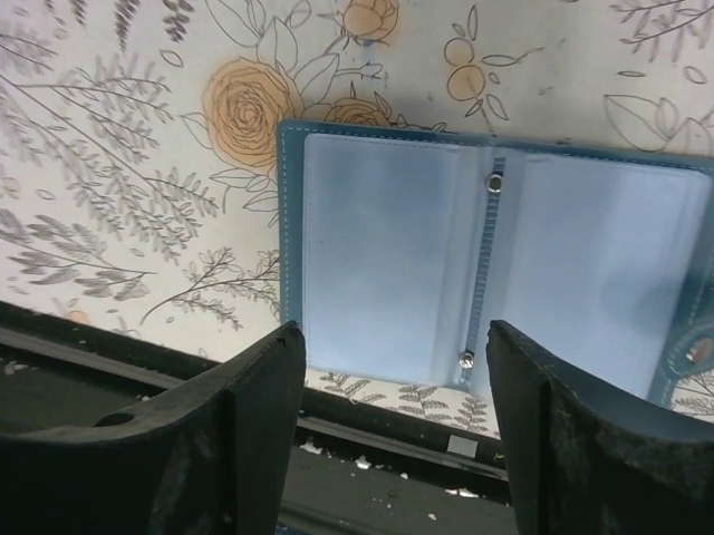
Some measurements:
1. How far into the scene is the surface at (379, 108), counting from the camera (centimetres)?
17.1 centimetres
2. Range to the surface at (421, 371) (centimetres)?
19.2 centimetres
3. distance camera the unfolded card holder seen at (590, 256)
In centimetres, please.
15.6 centimetres
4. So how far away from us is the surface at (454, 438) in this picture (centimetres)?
21.8 centimetres
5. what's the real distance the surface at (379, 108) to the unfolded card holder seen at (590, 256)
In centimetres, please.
8.9 centimetres
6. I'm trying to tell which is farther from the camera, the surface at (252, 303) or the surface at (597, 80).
The surface at (252, 303)
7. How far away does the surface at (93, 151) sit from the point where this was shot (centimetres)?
20.8 centimetres
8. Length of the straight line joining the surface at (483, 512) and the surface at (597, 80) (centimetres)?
19.1 centimetres
